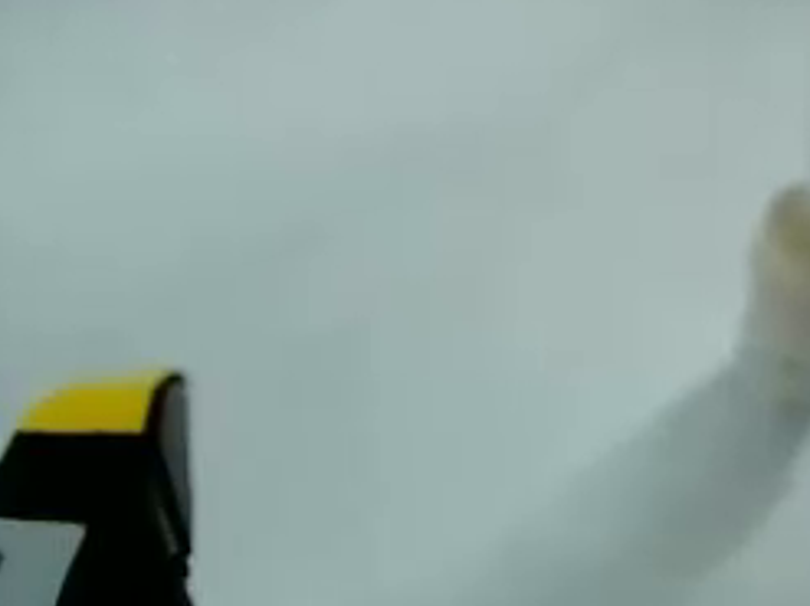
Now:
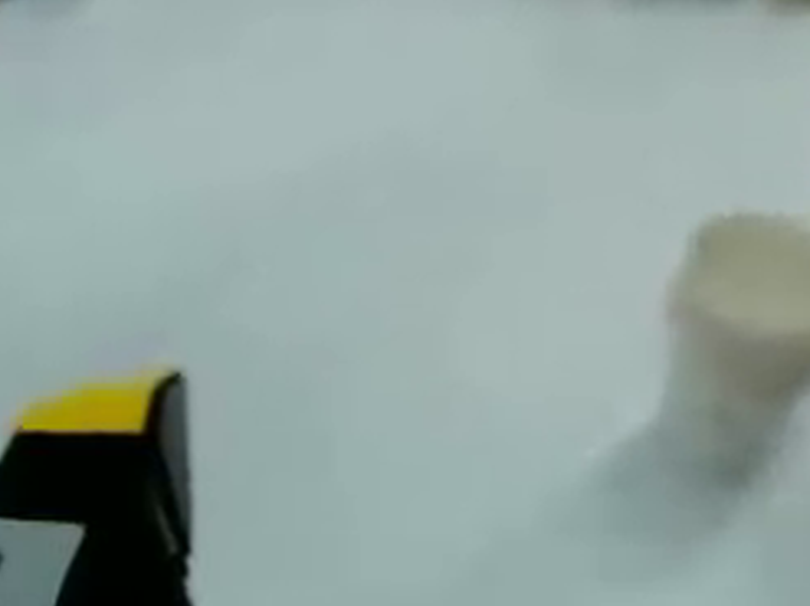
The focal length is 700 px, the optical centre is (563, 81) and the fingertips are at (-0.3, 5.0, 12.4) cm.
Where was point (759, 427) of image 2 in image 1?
[797, 411]
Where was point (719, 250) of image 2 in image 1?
[778, 227]
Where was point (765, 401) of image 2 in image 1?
[807, 382]
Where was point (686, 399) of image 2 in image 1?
[738, 371]
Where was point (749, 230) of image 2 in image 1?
out of view
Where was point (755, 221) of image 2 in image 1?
out of view
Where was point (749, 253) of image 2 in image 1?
[806, 231]
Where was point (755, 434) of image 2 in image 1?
[793, 417]
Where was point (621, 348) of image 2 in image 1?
[671, 324]
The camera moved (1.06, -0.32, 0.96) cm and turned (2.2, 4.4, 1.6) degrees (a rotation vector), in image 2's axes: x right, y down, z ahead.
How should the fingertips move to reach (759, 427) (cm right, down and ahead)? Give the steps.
Match in image 1: (797, 411)
Lens distortion: too large to triangulate
Depth by eye ≈ 26.5 cm
Right of the camera ≈ 8.4 cm
Down from the camera ≈ 14.8 cm
From the fingertips = (right, down, depth) - fingertips = (8.4, 14.8, 26.5) - (-0.3, 5.0, 12.4) = (8.7, 9.8, 14.1) cm
Between the fingers? no
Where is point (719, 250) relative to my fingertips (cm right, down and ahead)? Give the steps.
Match in image 1: (778, 227)
Lens distortion: too large to triangulate
Depth by eye ≈ 28.0 cm
Right of the camera ≈ 6.5 cm
Down from the camera ≈ 7.0 cm
From the fingertips = (right, down, depth) - fingertips = (6.5, 7.0, 28.0) - (-0.3, 5.0, 12.4) = (6.8, 2.0, 15.6) cm
Between the fingers? no
